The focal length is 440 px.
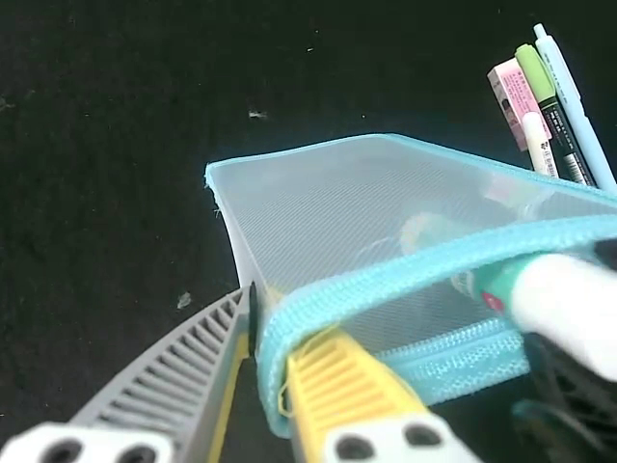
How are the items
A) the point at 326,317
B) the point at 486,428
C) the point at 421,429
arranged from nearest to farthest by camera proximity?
the point at 421,429 → the point at 326,317 → the point at 486,428

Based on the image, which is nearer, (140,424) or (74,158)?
(140,424)

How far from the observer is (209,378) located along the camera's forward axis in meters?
0.093

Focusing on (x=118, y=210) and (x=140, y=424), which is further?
(x=118, y=210)

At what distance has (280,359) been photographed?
104mm

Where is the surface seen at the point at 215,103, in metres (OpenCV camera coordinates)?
(-0.057, -0.086, 0.308)

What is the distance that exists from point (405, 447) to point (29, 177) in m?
0.319

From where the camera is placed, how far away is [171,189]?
304mm

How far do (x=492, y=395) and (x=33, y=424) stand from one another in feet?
0.978

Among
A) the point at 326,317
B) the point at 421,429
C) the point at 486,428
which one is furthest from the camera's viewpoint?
the point at 486,428

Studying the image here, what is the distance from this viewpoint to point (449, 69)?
1.012 ft

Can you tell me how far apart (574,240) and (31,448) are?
12.7cm

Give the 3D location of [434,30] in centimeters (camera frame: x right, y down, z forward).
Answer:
(9.6, -13.8, 31.0)

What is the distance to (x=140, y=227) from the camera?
0.994ft

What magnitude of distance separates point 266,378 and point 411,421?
0.042m

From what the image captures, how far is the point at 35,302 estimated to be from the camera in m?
0.301

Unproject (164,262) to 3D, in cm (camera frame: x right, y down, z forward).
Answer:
(-9.1, 2.5, 30.1)

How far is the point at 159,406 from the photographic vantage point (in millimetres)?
84

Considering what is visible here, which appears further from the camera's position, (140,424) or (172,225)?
(172,225)

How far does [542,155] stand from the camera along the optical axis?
27.1 cm

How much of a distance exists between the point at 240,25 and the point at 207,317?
0.256 metres

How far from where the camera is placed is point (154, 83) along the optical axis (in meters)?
0.310

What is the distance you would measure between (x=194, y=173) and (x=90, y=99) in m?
0.090
